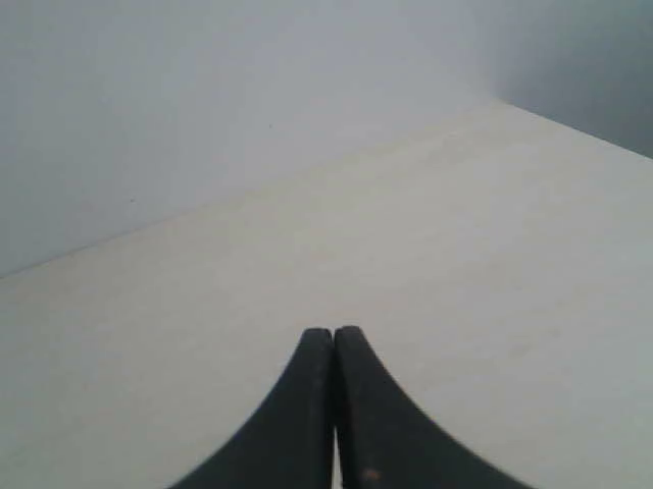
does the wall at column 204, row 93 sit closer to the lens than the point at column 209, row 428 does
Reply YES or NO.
NO
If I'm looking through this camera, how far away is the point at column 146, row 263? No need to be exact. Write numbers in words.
Twenty-four inches
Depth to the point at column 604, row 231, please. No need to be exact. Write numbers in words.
Seventeen inches
